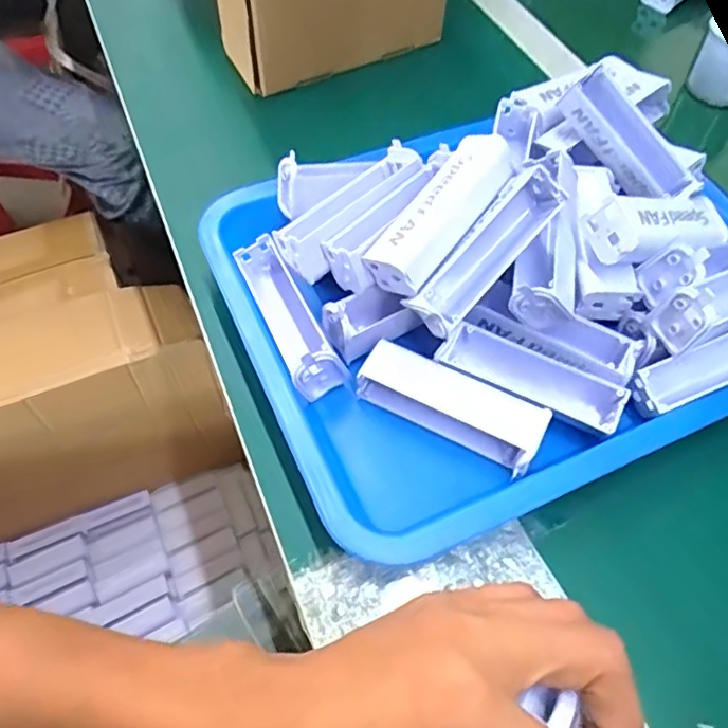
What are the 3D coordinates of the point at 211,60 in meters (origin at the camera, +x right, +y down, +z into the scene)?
(-0.130, -0.257, 0.543)

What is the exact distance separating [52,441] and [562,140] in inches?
27.91

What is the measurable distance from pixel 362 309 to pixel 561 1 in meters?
0.593

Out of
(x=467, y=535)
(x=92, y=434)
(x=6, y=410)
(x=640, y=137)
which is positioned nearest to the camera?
(x=467, y=535)

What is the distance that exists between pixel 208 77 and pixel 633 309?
392 millimetres

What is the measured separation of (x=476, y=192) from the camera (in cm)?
34.9

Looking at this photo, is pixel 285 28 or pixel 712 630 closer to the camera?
pixel 712 630

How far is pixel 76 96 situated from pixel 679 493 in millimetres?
887

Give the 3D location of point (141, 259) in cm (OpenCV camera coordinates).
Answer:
(-46.3, -21.7, 134.0)

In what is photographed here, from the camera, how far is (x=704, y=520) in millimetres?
337

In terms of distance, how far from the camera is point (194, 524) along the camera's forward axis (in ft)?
3.280

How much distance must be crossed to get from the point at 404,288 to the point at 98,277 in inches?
26.90

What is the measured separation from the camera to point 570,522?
0.336 meters

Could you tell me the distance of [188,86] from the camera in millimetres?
539

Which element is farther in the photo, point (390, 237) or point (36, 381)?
point (36, 381)

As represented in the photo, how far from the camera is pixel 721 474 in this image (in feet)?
1.126

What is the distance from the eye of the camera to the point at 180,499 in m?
1.019

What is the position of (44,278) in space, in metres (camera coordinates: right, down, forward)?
(-0.456, -0.122, 0.922)

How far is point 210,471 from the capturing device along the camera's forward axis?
3.397 ft

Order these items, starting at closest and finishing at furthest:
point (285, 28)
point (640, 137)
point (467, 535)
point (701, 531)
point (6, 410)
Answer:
point (467, 535) → point (701, 531) → point (640, 137) → point (285, 28) → point (6, 410)

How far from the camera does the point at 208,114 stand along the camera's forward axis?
529 millimetres

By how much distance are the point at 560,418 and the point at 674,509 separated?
0.252ft

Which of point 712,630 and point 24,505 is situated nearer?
point 712,630
